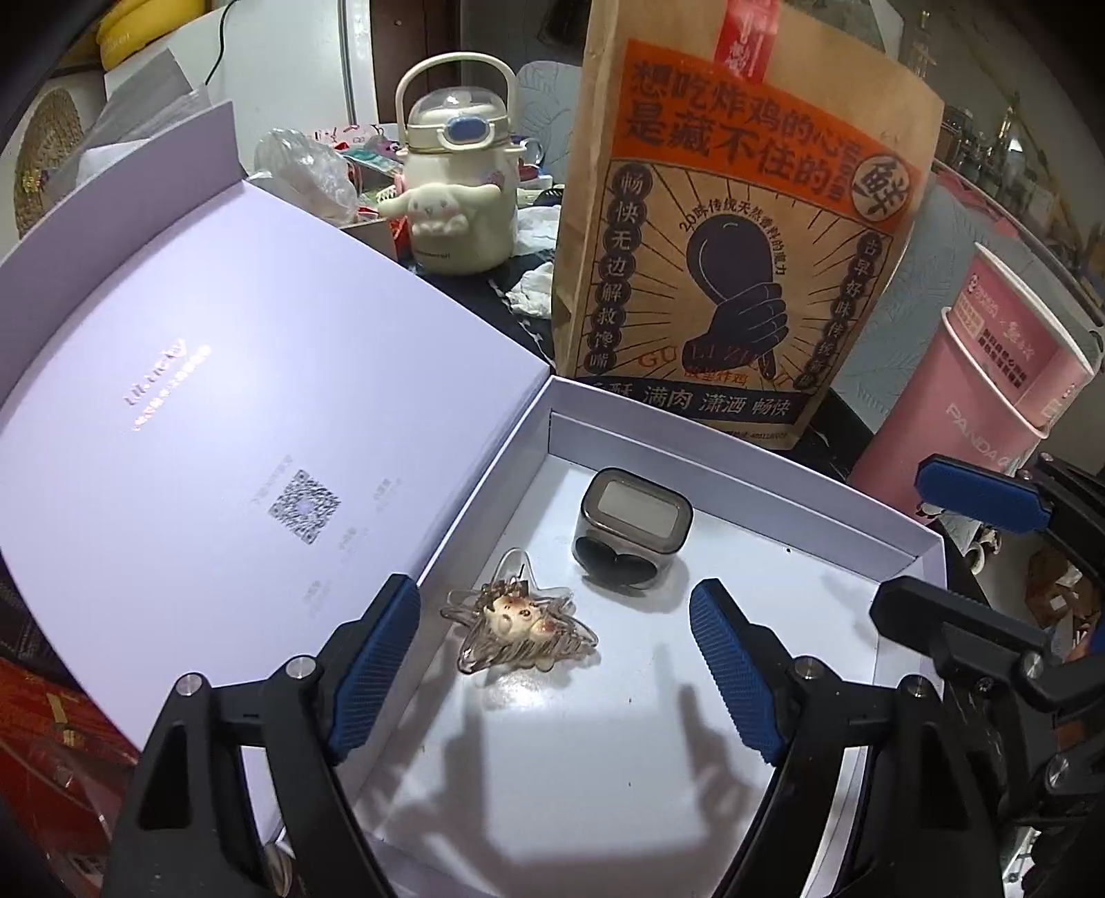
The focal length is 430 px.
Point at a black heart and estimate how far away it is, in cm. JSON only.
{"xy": [612, 568], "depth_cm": 17.4}
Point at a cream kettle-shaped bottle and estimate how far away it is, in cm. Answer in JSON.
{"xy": [458, 201], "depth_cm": 25.4}
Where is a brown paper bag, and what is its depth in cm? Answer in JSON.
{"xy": [750, 166], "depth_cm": 11.2}
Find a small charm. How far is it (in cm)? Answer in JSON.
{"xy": [519, 625], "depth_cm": 15.4}
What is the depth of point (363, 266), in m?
0.163
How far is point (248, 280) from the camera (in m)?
0.136
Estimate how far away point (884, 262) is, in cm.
13.2
